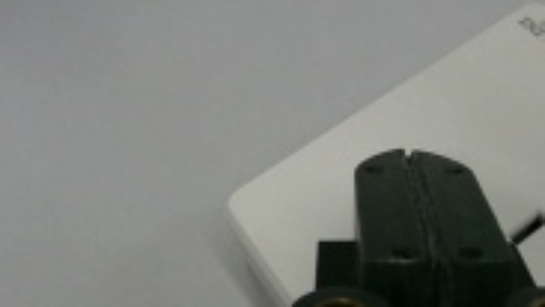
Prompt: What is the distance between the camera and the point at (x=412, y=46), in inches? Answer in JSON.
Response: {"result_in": 6.8}

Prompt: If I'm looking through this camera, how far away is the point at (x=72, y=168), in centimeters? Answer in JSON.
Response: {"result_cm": 17.3}

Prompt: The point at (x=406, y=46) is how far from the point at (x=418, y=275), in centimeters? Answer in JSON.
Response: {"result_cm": 10.9}

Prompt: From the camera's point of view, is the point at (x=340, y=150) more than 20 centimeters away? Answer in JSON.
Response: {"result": false}

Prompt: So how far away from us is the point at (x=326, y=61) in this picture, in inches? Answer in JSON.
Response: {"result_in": 6.9}

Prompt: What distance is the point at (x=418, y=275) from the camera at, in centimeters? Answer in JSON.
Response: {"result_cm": 7.5}

